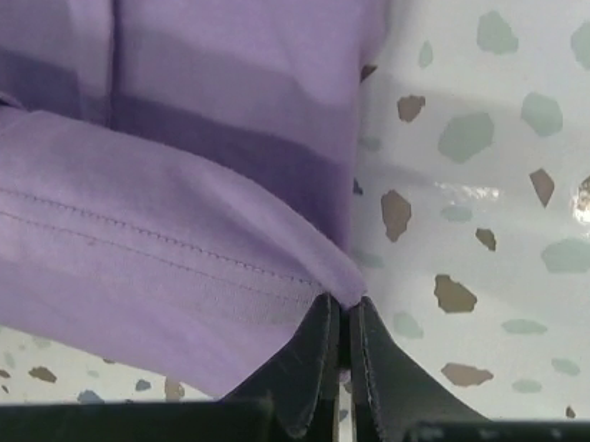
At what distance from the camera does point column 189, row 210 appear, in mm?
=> It's roughly 154 millimetres from the lens.
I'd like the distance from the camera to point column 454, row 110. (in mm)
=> 193 millimetres, roughly.
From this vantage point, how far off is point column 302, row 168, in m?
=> Around 0.206 metres.
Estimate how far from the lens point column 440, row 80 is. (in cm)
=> Looks like 19.1 centimetres.
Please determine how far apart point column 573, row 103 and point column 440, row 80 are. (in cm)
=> Just about 4.4 centimetres.
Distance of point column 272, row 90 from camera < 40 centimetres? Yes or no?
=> yes
